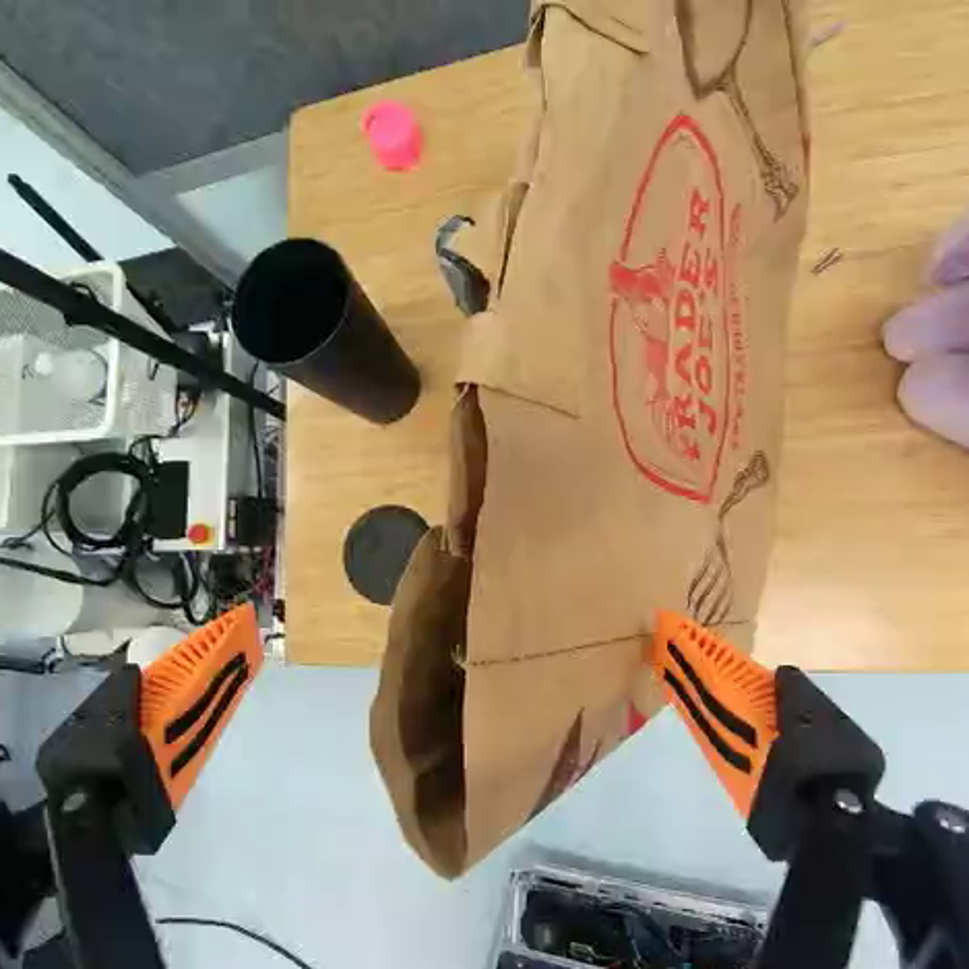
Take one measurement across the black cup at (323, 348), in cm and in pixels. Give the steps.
True span ~ 15.1 cm
Endpoints: (260, 255), (371, 419)
Apparent span = sqrt((371 - 260)**2 + (419 - 255)**2) = 198 px
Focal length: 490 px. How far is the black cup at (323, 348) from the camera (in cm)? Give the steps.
Distance = focal length * true span / apparent span = 490 * 15.1 / 198 = 37.4 cm
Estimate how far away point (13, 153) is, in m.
1.734
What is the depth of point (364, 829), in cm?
117.1
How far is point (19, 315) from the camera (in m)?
0.689
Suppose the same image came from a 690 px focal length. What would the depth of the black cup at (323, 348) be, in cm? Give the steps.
Distance = focal length * true span / apparent span = 690 * 15.1 / 198 = 52.6 cm
